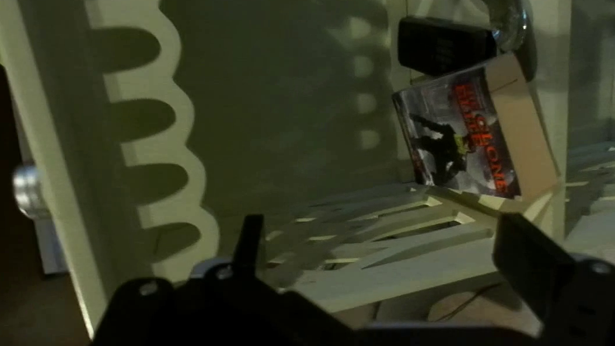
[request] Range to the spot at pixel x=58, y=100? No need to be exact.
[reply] 22 centimeters
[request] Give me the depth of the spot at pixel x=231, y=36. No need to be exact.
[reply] 48 centimeters
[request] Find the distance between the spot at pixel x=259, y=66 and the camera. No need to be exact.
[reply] 49 centimeters
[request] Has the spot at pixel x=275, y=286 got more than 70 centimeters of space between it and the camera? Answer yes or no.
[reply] no
